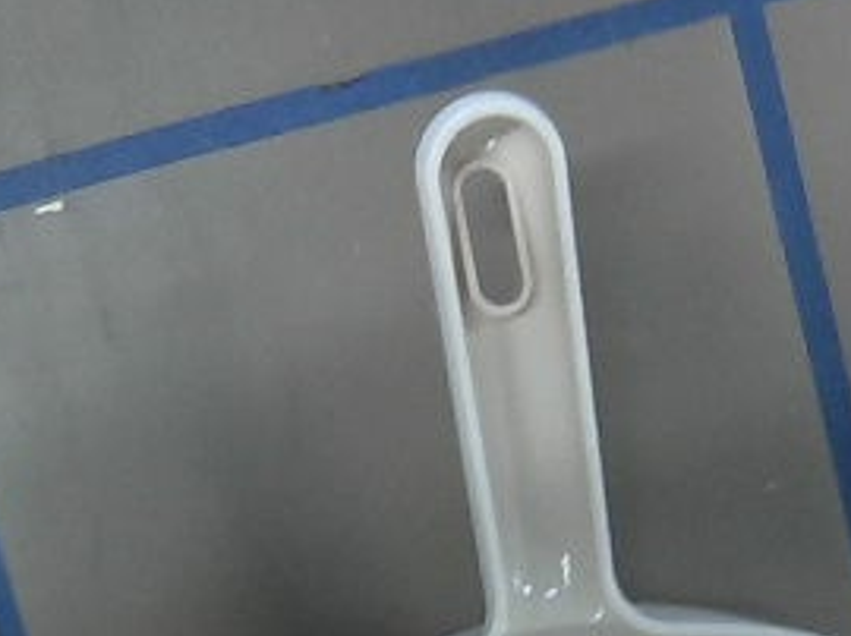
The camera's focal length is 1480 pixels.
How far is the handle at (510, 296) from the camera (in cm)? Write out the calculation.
True span ~ 14.6 cm
Opposite edges: (478, 96), (563, 625)
Apparent span = sqrt((563 - 478)**2 + (625 - 96)**2) = 536 px
Depth = focal length * true span / apparent span = 1480 * 14.6 / 536 = 40.3 cm
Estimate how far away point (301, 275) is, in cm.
39.7
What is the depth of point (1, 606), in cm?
40.1
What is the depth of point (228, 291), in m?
0.396
